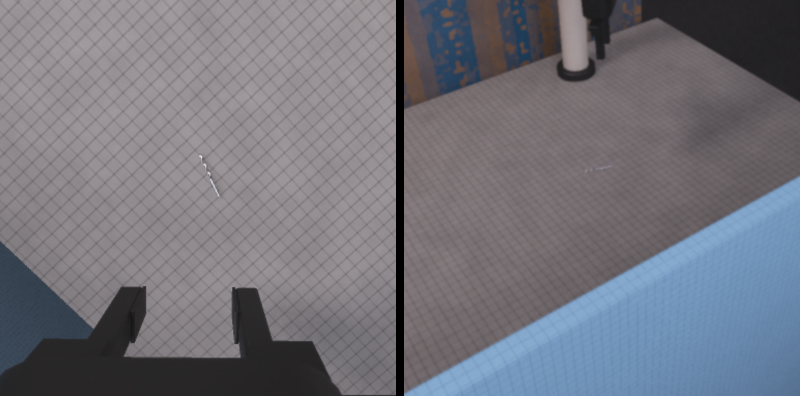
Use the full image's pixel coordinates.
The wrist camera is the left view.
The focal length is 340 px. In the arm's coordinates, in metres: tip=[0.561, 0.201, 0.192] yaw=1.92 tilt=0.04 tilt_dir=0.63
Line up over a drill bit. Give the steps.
Drill bit: pixel (210, 177)
Going straight down, the gripper lands at: (203, 193)
Error right in the image: about 0.009 m
Error up in the image: about 0.020 m
Image right, in the arm's axes = (cos(yaw), sin(yaw)) = (cos(1.92), sin(1.92)) = (-0.342, 0.940)
Image up, in the arm's axes = (-sin(yaw), cos(yaw)) = (-0.940, -0.342)
Move = error right * image right + error up * image up = 0.009 * (-0.342, 0.940) + 0.020 * (-0.940, -0.342) = (-0.022, 0.002) m
Target = tip + move = (0.561, 0.201) + (-0.022, 0.002) = (0.539, 0.203) m
Distance to move = sqrt((-0.022)^2 + 0.002^2) = 0.022 m
Lined up already (within 0.02 m)? 0.022 >= 0.02, so no
